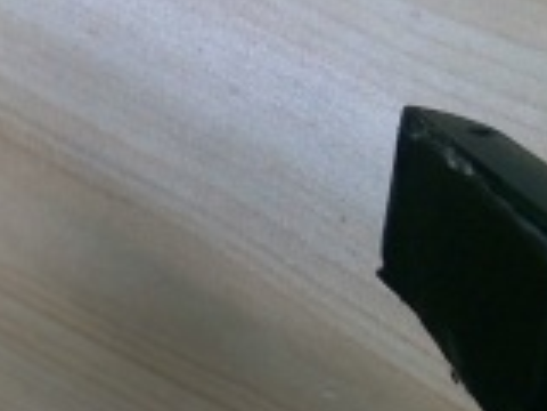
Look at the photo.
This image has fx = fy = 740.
Q1. the camera and the surface at (466, 49) less than 30 cm apart? (Y/N)
A1. Y

Q2. Find the depth of the surface at (326, 296). (Unit: cm)
A2. Around 15 cm

Q3. Please estimate how far the surface at (309, 344) lies from the surface at (261, 63). (Unit: cm)
A3. Around 5 cm

Q4. How distant is the surface at (466, 49) from the surface at (446, 320) (cm)?
A4. Around 8 cm

Q5. is the camera less than 6 cm away from the surface at (152, 32)
(Y/N)
A5. N

Q6. How much distance lies between the surface at (326, 296) and the surface at (152, 32), point to point (cm)?
A6. Around 6 cm

Q7. Is the surface at (329, 121) in front of the surface at (446, 320), as seen from the camera? (Y/N)
A7. N

